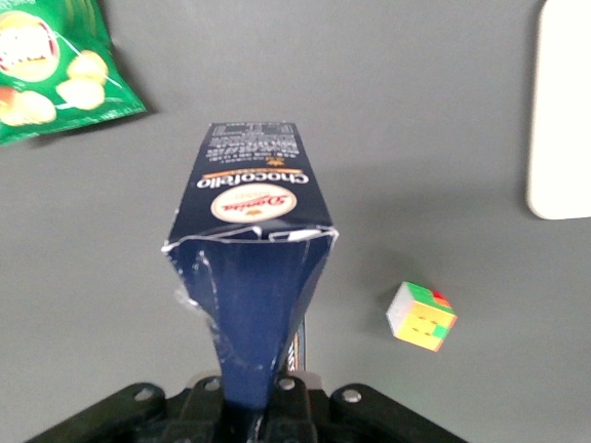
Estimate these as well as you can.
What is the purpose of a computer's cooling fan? A cooling fan moves air through the computer to carry heat away from its components.
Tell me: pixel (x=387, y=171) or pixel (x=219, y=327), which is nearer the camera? pixel (x=219, y=327)
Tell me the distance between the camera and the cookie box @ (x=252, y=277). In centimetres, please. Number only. 9.7
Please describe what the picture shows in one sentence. A dark blue box labelled Chocofello is at the gripper above a grey surface, with a green snack packet, a small puzzle cube and a white object with rounded corners nearby.
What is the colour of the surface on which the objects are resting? The surface is grey.
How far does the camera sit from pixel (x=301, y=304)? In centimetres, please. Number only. 10.3
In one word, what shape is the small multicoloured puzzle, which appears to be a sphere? Cube
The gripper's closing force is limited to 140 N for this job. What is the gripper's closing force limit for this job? The gripper's closing force limit is 140 N.
